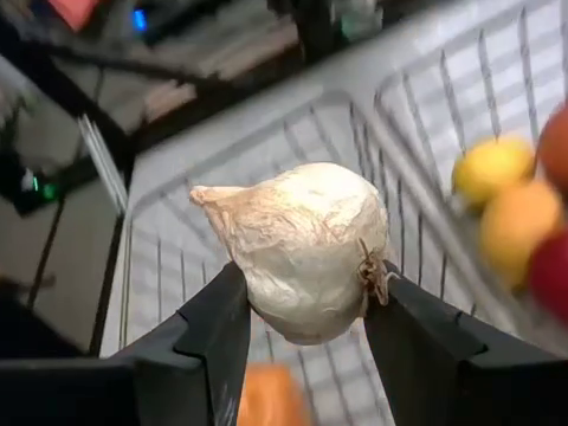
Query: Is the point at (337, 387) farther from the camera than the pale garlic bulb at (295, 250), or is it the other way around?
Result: point at (337, 387)
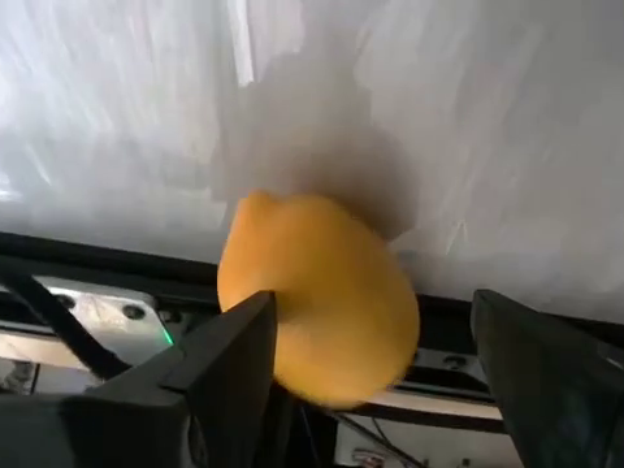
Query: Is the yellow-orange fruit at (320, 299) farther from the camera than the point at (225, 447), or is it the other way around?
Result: yellow-orange fruit at (320, 299)
